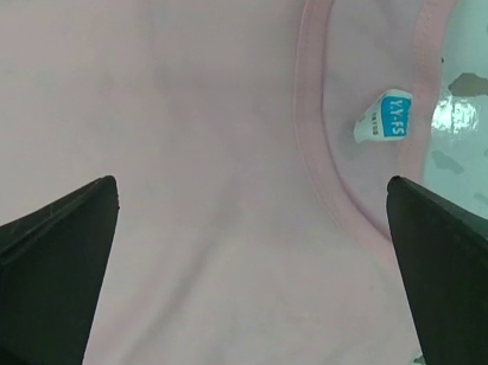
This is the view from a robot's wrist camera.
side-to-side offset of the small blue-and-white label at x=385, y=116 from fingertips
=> right by 0.064m
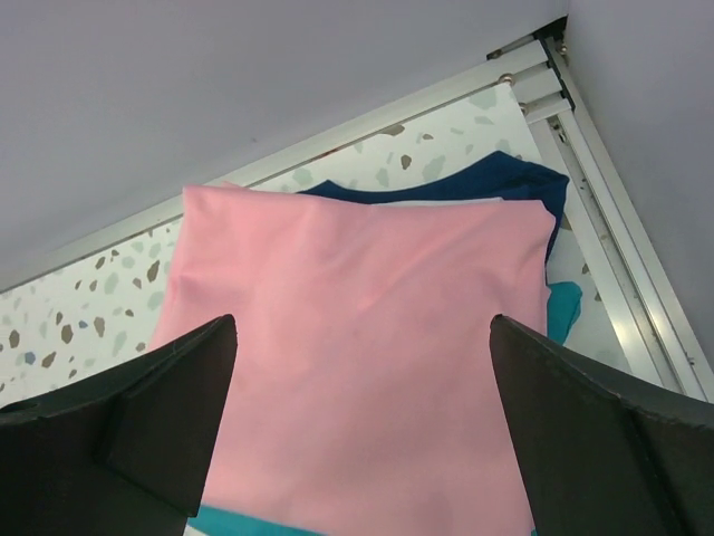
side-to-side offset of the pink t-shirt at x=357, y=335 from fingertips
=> left by 0.003m
